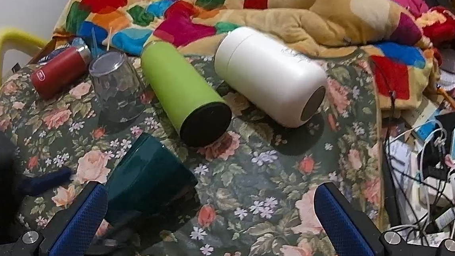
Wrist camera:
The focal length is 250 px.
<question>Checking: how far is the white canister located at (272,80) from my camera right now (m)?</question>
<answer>0.257m</answer>
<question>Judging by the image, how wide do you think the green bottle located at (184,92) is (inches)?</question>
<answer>2.4in</answer>
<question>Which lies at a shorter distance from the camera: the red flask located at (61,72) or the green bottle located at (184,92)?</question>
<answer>The green bottle</answer>
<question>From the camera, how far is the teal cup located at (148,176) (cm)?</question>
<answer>19.8cm</answer>
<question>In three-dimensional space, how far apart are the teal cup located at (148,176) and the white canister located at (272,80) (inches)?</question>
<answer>6.3in</answer>
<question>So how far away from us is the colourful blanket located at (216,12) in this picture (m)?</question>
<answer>0.713m</answer>
